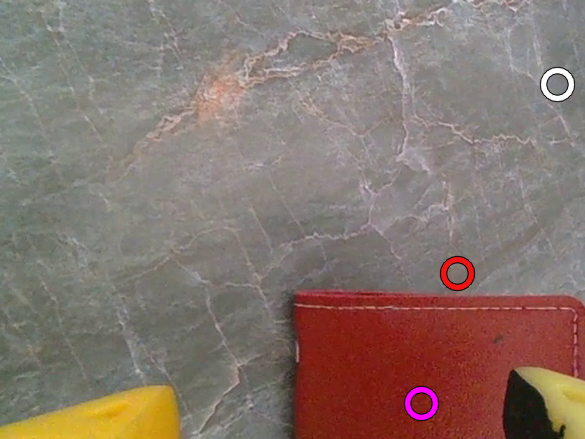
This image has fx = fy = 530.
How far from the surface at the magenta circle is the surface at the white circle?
14.1cm
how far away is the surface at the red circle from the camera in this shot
17.8cm
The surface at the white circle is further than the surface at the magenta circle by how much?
6.4cm
